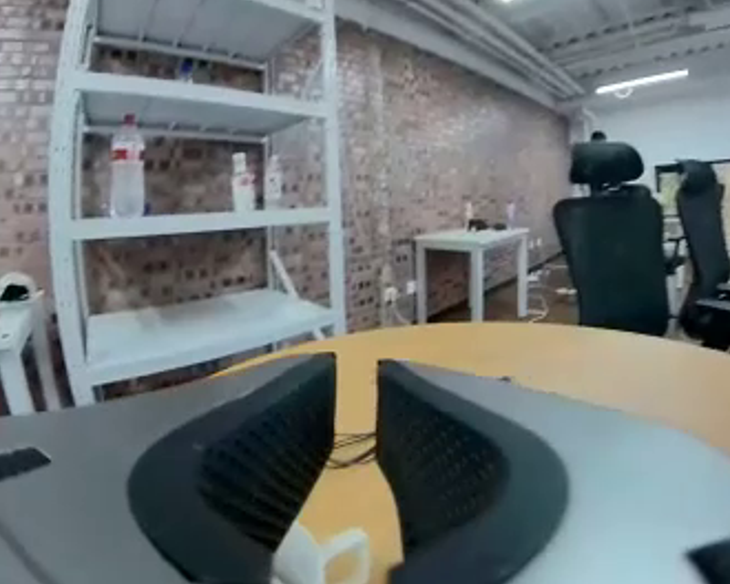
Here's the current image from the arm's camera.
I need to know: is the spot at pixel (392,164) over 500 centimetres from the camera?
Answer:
no
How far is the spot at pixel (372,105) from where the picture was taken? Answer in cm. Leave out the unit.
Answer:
197.1
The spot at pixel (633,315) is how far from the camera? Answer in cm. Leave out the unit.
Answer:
101.8
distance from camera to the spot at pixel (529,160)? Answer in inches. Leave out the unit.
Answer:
137.1
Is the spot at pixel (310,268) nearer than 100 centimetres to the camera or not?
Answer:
no
